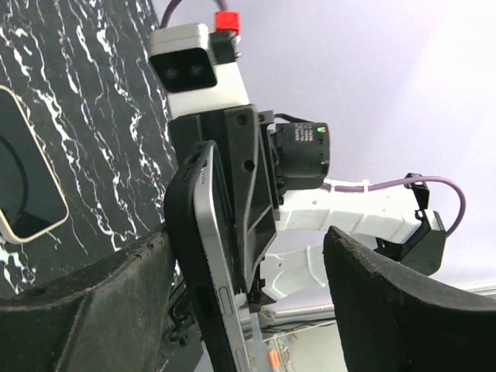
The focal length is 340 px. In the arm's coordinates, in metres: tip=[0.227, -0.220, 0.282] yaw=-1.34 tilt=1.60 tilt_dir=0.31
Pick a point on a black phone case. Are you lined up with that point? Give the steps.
Black phone case: at (181, 232)
Spot straight below the gripper: left of the picture
Offset right in the picture ≈ -0.020 m, ignoring height (the point only appears right of the landing spot because of the viewpoint)
Offset up in the picture ≈ -0.010 m
Picture right, in the arm's axes = (cos(yaw), sin(yaw)) = (cos(-1.34), sin(-1.34)) = (0.229, -0.973)
Picture up, in the arm's axes = (-sin(yaw), cos(yaw)) = (0.973, 0.229)
Move = offset right × picture right + offset up × picture up = -0.020 × (0.229, -0.973) + (-0.010) × (0.973, 0.229) = (-0.014, 0.017) m
Target = tip + move = (0.227, -0.220) + (-0.014, 0.017) = (0.213, -0.203) m
Length of the move = √((-0.014)² + 0.017²) = 0.022 m
Lined up (within 0.02 m)? 0.022 ≥ 0.02, so no
